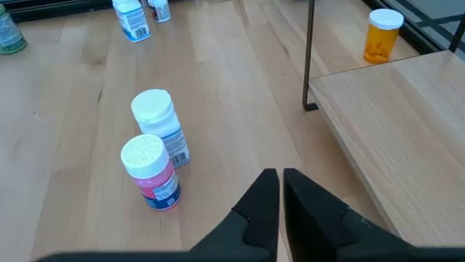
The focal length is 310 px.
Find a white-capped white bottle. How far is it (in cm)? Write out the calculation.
Location: (125, 3)
Endpoints: (118, 17), (141, 8)
Size in the image = sqrt((141 - 118)**2 + (17 - 8)**2) = 25 px
Physical size ~ 4.1 cm
Distance from the camera = focal length * physical size / size in the image = 310 * 4.1 / 25 = 50.8 cm
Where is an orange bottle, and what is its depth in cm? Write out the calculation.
Location: (385, 17)
Endpoints: (367, 34), (395, 38)
Size in the image = sqrt((395 - 367)**2 + (38 - 34)**2) = 28 px
Physical size ~ 3.7 cm
Distance from the camera = focal length * physical size / size in the image = 310 * 3.7 / 28 = 41.0 cm
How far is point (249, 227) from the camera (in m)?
0.06
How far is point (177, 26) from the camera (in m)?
0.57
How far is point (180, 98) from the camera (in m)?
0.43
